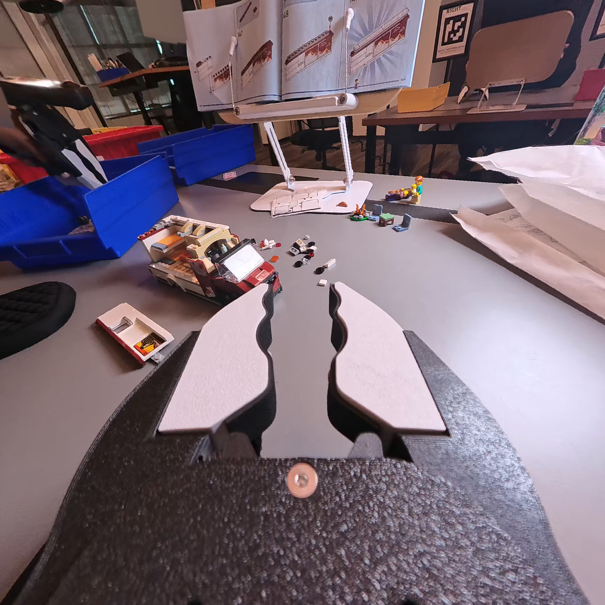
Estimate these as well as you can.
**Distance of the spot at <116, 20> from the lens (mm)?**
4771 mm.

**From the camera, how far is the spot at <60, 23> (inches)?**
Roughly 174.3 in.

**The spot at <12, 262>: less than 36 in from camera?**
Yes

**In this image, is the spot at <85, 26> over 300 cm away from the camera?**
Yes

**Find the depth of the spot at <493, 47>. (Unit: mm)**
Maybe 1142 mm.

